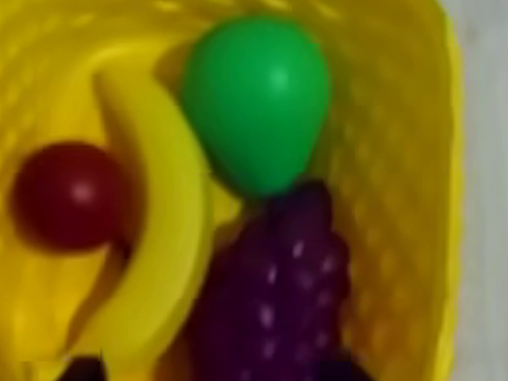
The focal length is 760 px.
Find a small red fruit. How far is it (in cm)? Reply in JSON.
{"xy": [71, 195], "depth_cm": 31.5}
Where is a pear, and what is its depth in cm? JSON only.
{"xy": [257, 101], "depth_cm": 32.7}
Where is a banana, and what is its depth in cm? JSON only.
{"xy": [159, 218], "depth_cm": 31.6}
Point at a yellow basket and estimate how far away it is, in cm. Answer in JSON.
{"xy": [401, 91], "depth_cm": 31.3}
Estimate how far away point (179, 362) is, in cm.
31.2
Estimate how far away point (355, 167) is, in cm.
33.2
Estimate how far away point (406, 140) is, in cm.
30.5
